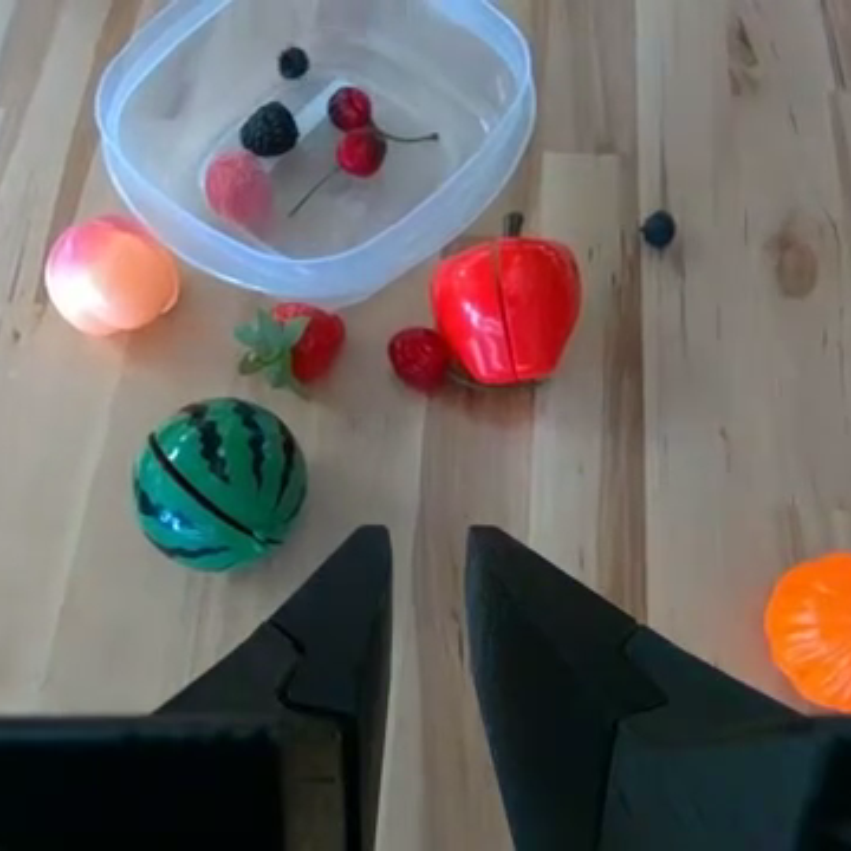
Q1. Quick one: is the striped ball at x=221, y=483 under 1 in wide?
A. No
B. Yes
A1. A. No

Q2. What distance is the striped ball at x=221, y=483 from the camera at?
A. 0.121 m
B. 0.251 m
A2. B. 0.251 m

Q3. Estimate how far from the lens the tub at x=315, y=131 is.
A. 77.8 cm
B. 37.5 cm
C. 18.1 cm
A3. B. 37.5 cm

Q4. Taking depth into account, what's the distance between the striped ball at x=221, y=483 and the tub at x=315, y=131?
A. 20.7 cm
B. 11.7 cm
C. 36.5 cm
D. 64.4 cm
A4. A. 20.7 cm

